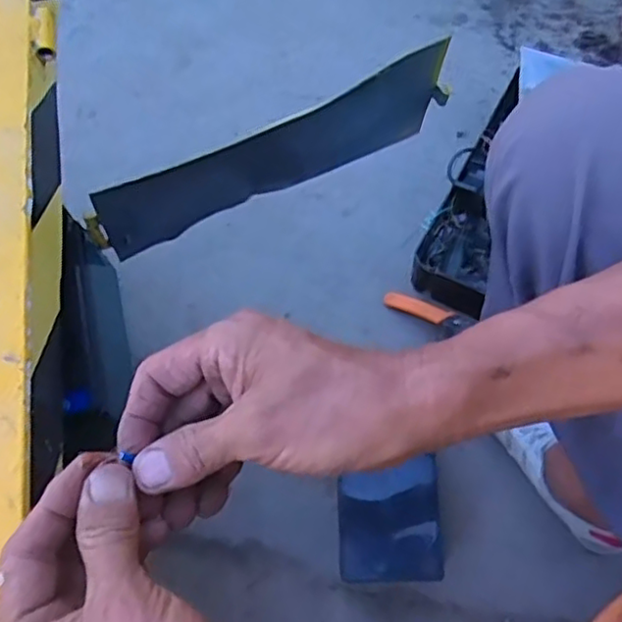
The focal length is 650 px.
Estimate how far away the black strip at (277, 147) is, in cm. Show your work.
Edge pixels: (103, 231), (438, 81)
Real size ≈ 30.3 cm
Size in the image = √((438 − 103)² + (231 − 81)²) = 367 px
Depth = focal length × real size / size in the image = 650 × 30.3 / 367 = 53.7 cm
